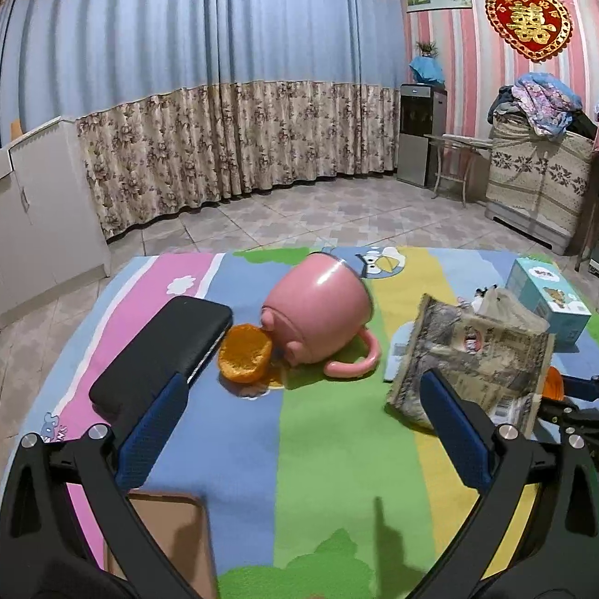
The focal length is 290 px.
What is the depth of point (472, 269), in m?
0.33
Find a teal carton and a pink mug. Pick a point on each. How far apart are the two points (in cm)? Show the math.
Teal carton: at (538, 284), depth ≈ 23.3 cm
Pink mug: at (321, 304), depth ≈ 20.3 cm
Difference in the image plane ≈ 24.8 cm
Depth difference = 23.3 - 20.3 = 3.0 cm
Total distance = √(difference in the image plane² + depth difference²) = √(24.8² + 3.0²) = 25.0 cm
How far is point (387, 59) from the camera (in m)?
2.01
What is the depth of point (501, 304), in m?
0.23
